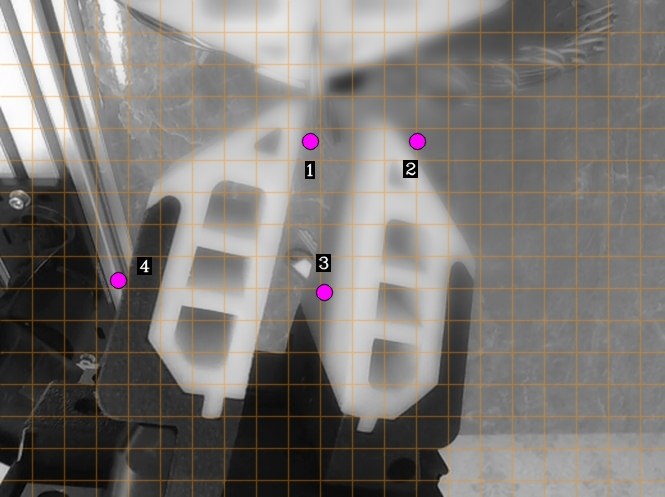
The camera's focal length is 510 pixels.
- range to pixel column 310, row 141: 33.7 cm
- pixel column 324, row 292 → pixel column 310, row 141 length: 23.2 cm
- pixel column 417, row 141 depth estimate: 34.1 cm
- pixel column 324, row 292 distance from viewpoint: 12.1 cm
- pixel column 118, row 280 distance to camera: 40.8 cm
